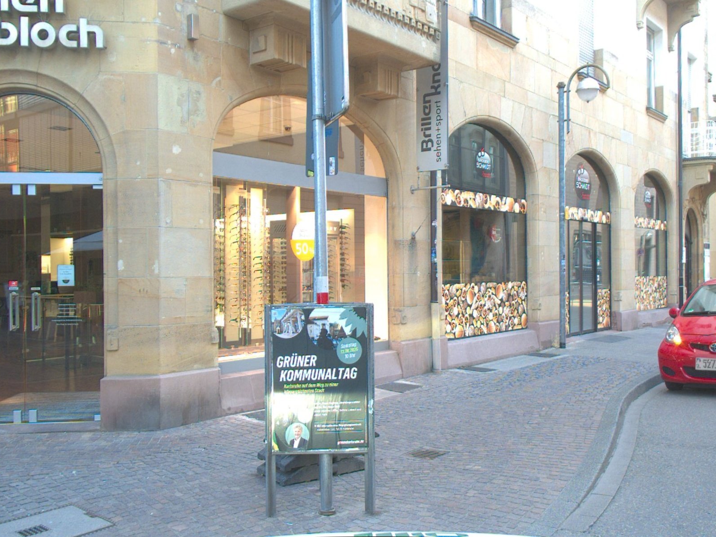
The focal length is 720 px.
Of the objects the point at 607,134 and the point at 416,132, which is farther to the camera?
the point at 607,134

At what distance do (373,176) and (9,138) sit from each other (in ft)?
15.7

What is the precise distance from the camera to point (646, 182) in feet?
61.8

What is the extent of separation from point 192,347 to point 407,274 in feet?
12.0

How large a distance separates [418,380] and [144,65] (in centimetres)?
506

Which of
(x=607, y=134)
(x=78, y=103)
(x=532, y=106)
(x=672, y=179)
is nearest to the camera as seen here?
(x=78, y=103)

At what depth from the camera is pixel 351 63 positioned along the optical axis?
4.41 m

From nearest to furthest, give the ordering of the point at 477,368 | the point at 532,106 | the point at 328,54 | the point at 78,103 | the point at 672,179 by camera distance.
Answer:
the point at 328,54
the point at 78,103
the point at 477,368
the point at 532,106
the point at 672,179

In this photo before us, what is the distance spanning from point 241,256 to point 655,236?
14689mm

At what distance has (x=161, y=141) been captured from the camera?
6725mm

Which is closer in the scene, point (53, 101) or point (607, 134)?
point (53, 101)

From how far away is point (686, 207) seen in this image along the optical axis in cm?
1974

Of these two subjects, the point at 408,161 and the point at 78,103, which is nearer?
the point at 78,103

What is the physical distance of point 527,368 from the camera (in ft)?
35.0

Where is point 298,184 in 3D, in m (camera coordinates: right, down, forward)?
(-0.70, -0.93, 8.46)

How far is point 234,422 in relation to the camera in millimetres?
7150

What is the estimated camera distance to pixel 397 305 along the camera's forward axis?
9.77 meters

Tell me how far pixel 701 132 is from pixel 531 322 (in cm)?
1180

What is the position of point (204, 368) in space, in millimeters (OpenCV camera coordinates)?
(-1501, 936, 7119)

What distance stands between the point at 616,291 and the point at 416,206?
802 cm

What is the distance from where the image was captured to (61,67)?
6.70 m

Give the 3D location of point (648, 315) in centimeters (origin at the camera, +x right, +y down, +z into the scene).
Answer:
(705, 109, 1740)

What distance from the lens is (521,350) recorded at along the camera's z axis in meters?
12.3
